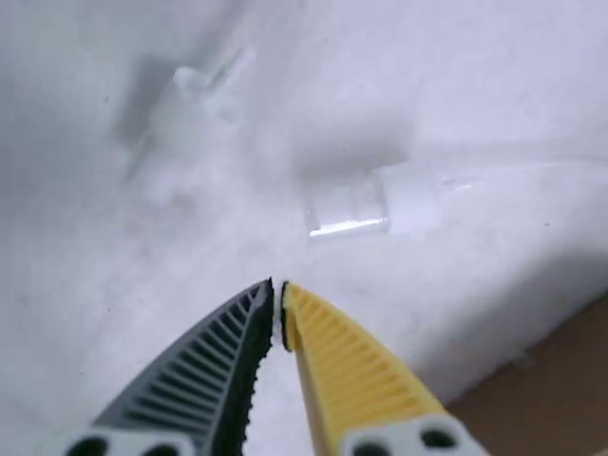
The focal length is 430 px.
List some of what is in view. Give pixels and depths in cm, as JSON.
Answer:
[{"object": "brown strip", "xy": [560, 379], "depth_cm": 17.8}]

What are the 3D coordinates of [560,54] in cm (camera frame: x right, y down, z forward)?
(7.7, -5.2, 12.9)

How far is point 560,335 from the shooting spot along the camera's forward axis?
18.4cm

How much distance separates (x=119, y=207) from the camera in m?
0.155

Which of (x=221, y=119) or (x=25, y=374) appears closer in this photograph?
(x=221, y=119)

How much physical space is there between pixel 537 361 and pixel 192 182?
0.164 m

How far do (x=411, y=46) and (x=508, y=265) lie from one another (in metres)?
0.090

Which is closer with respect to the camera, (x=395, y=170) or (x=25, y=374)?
(x=395, y=170)

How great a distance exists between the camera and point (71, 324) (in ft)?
0.595

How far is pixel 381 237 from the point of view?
0.159 metres

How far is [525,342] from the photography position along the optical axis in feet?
0.597

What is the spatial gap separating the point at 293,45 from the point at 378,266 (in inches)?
3.34

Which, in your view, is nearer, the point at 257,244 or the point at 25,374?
the point at 257,244

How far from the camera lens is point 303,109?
138mm

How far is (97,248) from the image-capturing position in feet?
0.537

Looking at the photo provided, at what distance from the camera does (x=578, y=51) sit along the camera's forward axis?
0.128 meters

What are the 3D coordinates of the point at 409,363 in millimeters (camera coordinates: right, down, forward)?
(47, 59, 189)

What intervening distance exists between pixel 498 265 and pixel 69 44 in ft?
0.537
